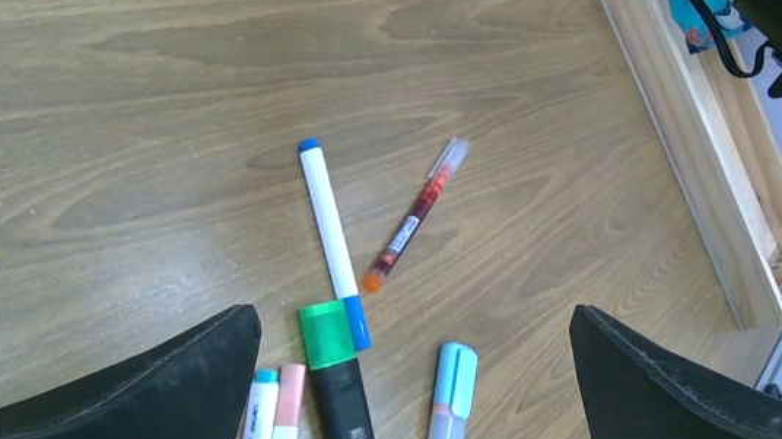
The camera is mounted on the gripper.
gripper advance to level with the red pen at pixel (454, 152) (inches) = 9
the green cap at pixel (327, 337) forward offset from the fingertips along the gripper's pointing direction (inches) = 3
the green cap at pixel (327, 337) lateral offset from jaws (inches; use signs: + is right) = -2
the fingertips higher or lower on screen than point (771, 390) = higher
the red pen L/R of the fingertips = right
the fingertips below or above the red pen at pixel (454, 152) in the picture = below
